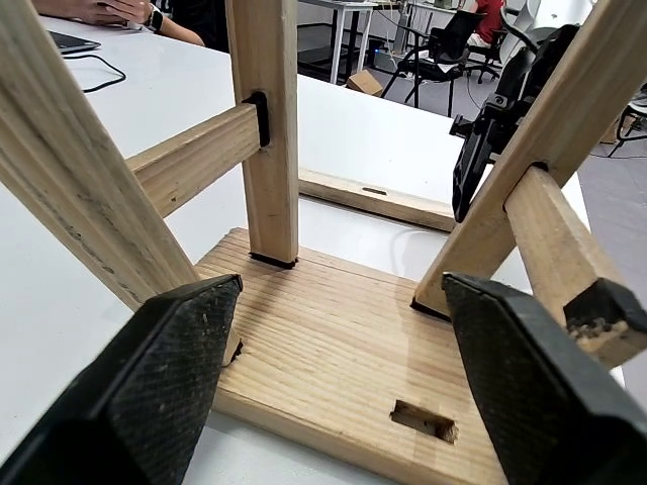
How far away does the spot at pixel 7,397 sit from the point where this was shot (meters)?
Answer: It's 0.168 meters away.
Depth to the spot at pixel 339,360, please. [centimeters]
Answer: The depth is 18.9 centimeters.
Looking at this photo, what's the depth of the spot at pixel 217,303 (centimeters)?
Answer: 8.4 centimeters from the camera.
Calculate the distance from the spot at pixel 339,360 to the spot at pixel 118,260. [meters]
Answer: Best guess: 0.132 meters.
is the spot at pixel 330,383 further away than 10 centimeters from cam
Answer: Yes
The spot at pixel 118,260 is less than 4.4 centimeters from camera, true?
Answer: No
